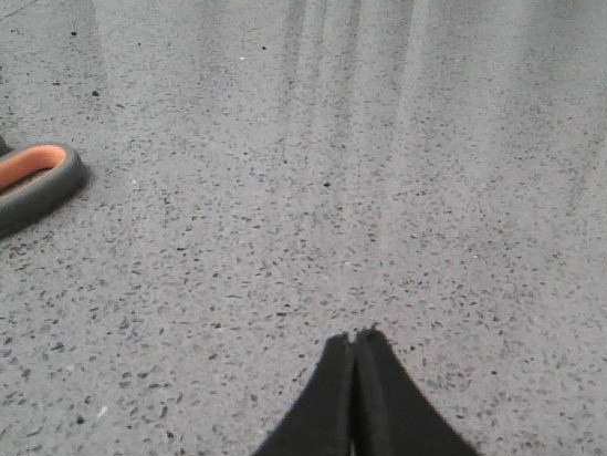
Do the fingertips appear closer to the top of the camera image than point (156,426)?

yes

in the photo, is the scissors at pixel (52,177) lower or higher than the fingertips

higher

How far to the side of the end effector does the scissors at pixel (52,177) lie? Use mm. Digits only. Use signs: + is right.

-118

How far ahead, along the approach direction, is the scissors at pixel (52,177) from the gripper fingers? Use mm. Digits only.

109

